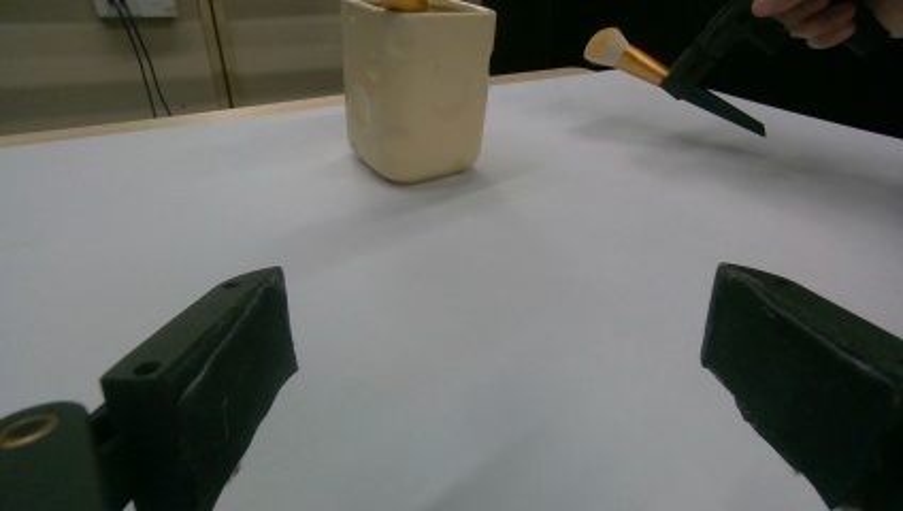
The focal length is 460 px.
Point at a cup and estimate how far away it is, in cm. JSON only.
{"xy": [418, 86], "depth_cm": 27.9}
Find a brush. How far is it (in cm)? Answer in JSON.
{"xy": [642, 67], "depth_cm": 40.5}
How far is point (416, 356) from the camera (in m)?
0.194
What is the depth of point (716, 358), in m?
0.093
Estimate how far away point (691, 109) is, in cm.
53.1
